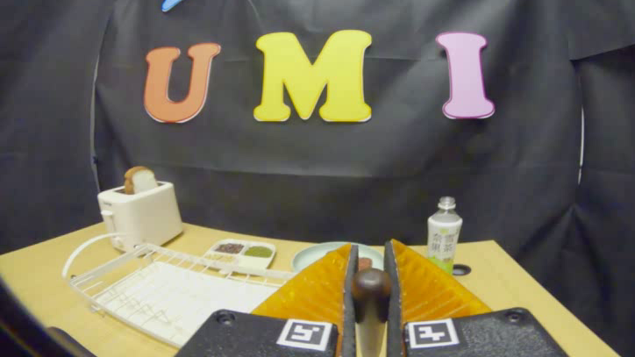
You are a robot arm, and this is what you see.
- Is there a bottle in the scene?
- Yes, a bottle stands on the right side of the scene.
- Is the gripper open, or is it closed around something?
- The gripper is closed around a dark brown object.
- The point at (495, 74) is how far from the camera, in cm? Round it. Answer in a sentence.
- The range from the camera to the point at (495, 74) is 65 centimetres.
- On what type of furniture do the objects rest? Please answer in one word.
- Table
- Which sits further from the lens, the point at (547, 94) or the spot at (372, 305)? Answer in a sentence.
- Measured from the camera, the farther of the spot at (372, 305) and the point at (547, 94) is the point at (547, 94).
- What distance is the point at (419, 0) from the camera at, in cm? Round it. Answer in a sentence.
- The distance between the lens and the point at (419, 0) is 66 centimetres.
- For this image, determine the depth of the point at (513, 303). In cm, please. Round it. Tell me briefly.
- The depth of the point at (513, 303) is 35 centimetres.
